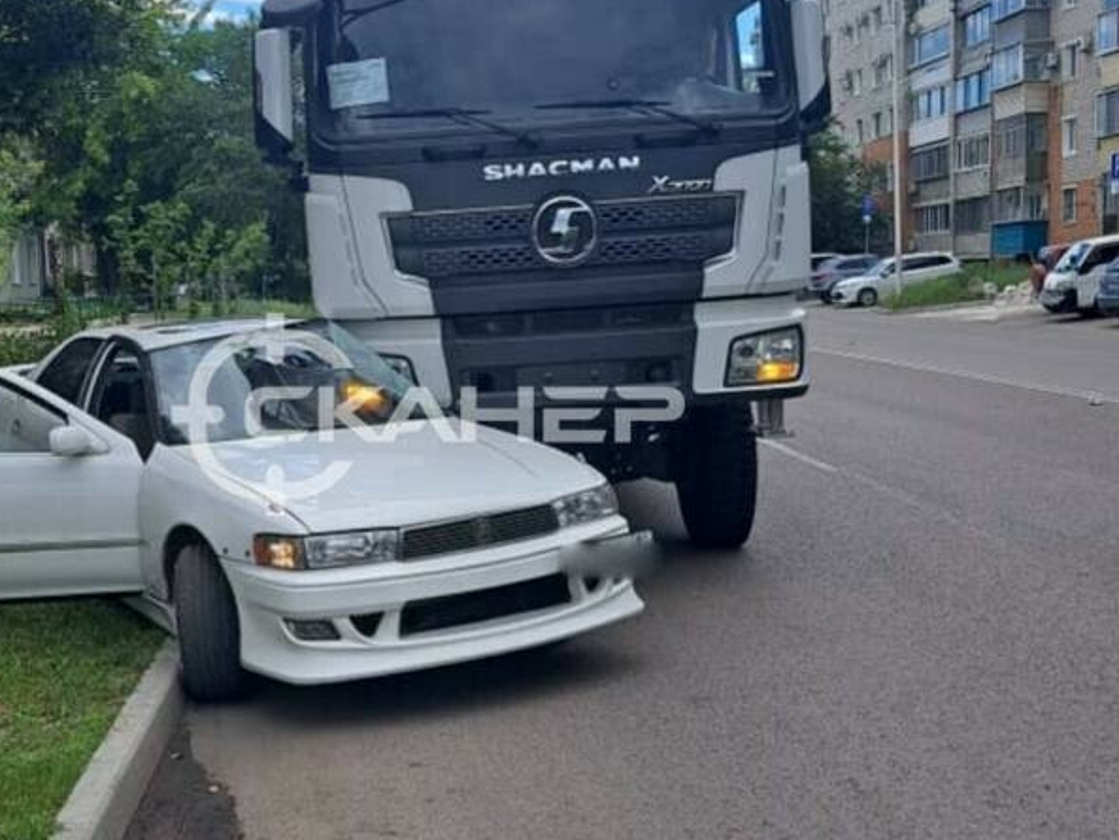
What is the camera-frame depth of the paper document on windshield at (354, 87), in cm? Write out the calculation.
Edge pixels: (327, 87), (388, 80)
Physical span parallel to the image plane ~ 28.8 cm
Span in the image = sqrt((388 - 327)**2 + (87 - 80)**2) = 61 px
Focal length ~ 1440 px
Depth = focal length * physical span / span in the image = 1440 * 28.8 / 61 = 679.9 cm
